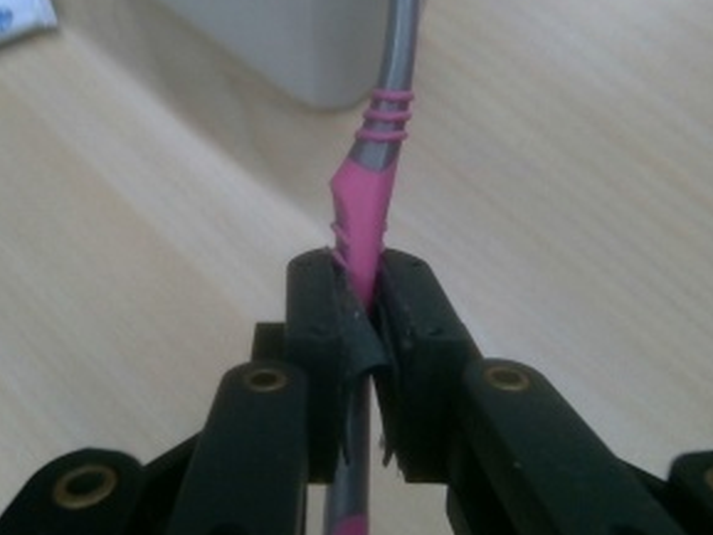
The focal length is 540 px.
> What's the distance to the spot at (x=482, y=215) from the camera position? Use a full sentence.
The camera is separated from the spot at (x=482, y=215) by 21.9 cm.
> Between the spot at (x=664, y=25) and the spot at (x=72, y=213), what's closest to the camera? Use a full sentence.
Depth-wise, of the spot at (x=664, y=25) and the spot at (x=72, y=213), the nearer is the spot at (x=72, y=213).
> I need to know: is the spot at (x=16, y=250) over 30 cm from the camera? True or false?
False
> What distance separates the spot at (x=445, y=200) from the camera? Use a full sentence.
The image puts the spot at (x=445, y=200) at a depth of 22.0 cm.
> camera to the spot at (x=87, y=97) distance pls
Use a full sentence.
The estimated depth of the spot at (x=87, y=97) from the camera is 21.9 cm.
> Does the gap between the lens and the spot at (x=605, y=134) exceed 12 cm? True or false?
True
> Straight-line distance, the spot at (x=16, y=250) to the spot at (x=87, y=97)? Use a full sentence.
In the real scene, the spot at (x=16, y=250) and the spot at (x=87, y=97) are separated by 7.2 cm, point to point.
